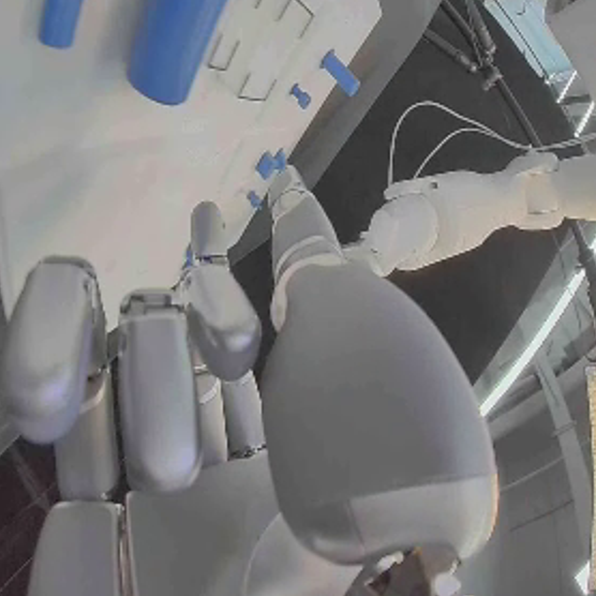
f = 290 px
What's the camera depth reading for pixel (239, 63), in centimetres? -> 15.9cm
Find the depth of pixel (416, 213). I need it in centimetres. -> 39.3cm
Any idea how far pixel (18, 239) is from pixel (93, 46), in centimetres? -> 9.4cm
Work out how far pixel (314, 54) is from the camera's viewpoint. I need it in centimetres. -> 24.9cm
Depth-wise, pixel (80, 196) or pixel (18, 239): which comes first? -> Pixel (18, 239)
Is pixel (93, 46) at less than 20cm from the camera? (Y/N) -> Y
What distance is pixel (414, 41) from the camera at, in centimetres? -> 55.6cm
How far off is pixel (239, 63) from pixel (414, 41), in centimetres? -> 62.8cm
